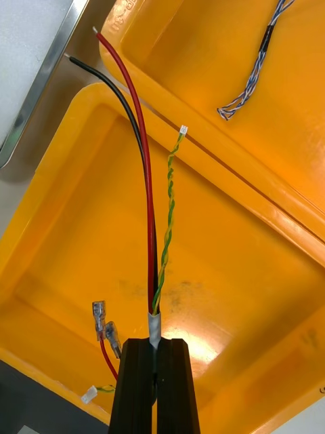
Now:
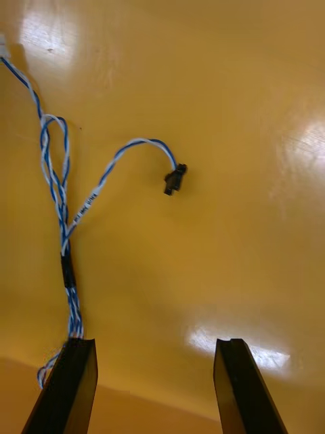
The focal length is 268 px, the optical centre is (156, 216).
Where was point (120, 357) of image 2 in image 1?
[263, 121]
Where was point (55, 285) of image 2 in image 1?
[249, 53]
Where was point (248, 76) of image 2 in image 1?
out of view
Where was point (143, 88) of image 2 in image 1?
out of view
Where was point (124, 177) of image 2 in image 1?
out of view
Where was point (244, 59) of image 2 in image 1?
out of view
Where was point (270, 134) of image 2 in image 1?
out of view
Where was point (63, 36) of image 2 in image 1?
out of view
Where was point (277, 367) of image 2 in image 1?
out of view
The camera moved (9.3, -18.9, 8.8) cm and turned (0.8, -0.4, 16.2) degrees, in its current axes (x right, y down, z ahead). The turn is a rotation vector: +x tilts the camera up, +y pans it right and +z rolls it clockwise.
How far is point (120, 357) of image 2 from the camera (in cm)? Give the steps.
Match in image 1: (263, 121)
Lens distortion: small
Without the rotation = (263, 121) rotated by (-0.8, 0.4, -16.2) degrees = (234, 99)
Disparity in y = 99 - 357 = -258 px
Pixels from centre = 99 - 216 = -117 px
Depth = (focal length * move down - pixels from centre * move ahead) / disparity = (268 * (-18.9) - (-117) * 8.8) / (-258) = (-5065.2 - (-1029.6)) / (-258) = -4035.6 / (-258) = 15.6 cm
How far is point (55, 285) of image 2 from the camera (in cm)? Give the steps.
Match in image 1: (249, 53)
Lens distortion: small
Without the rotation = (249, 53) rotated by (-0.8, 0.4, -16.2) degrees = (202, 38)
Disparity in y = 38 - 285 = -247 px
Pixels from centre = 38 - 216 = -178 px
Depth = (focal length * move down - pixels from centre * move ahead) / disparity = (268 * (-18.9) - (-178) * 8.8) / (-247) = (-5065.2 - (-1566.4)) / (-247) = -3498.8 / (-247) = 14.2 cm
